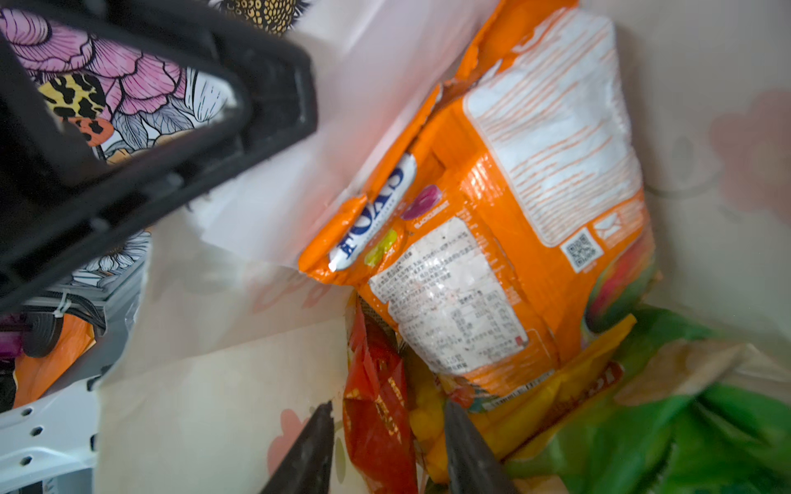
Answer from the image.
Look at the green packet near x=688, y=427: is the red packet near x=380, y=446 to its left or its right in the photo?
left
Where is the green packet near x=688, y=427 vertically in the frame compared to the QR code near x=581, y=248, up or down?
down
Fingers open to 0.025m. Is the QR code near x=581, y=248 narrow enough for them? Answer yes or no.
yes
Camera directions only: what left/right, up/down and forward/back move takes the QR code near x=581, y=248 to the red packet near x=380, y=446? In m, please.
left: 0.074; down: 0.090; forward: 0.036
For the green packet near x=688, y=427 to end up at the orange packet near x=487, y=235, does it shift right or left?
left
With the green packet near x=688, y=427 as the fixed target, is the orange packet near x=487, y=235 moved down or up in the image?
down
